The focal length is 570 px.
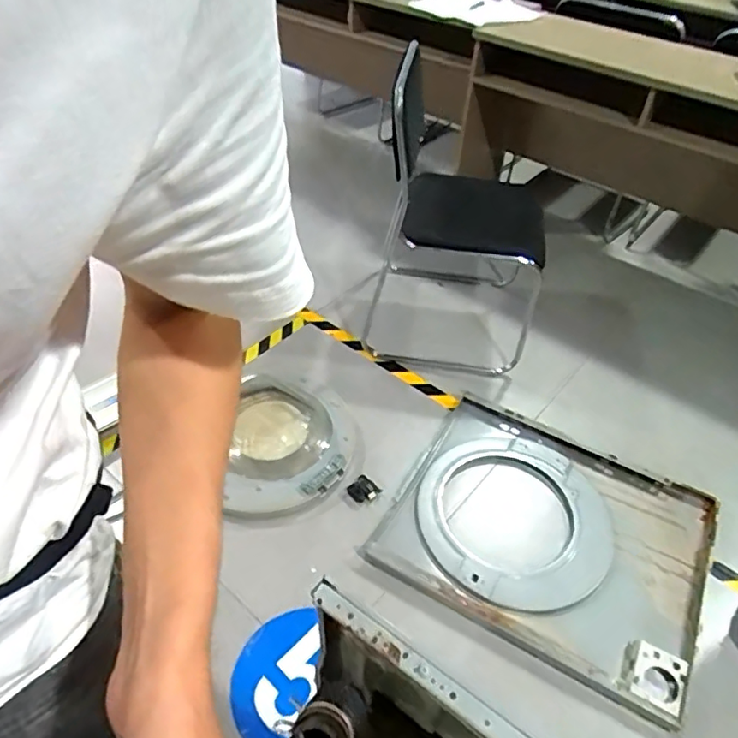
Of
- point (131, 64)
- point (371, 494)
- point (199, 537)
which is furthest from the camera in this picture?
point (371, 494)

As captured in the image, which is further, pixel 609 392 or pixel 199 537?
pixel 609 392

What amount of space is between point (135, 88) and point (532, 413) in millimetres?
1376

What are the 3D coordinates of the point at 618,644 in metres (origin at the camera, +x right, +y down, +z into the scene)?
(0.464, 0.511, 1.068)

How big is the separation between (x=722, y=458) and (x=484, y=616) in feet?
1.966

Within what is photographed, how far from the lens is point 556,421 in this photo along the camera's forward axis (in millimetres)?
1398

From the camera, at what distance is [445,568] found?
3.994ft

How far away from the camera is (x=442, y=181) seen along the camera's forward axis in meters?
1.388

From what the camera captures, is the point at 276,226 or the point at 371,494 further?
the point at 371,494

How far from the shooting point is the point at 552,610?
1.136m

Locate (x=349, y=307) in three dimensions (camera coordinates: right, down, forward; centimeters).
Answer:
(-5.5, -17.5, 164.5)

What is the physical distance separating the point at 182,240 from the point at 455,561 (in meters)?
1.109

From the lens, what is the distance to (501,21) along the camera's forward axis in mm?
1296

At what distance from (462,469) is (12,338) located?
126.9 centimetres

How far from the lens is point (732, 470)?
1188 millimetres

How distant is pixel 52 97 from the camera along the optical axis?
16.8 cm

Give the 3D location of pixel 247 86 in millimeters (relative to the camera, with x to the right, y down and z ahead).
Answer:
(-46, -107, 217)

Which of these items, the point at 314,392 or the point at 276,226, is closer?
the point at 276,226

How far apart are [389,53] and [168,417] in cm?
152.0

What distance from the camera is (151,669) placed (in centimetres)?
29.1

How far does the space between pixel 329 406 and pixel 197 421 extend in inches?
43.08

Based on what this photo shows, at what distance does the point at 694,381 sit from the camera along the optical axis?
1.356 meters

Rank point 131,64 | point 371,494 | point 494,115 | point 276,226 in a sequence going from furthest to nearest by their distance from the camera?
1. point 494,115
2. point 371,494
3. point 276,226
4. point 131,64
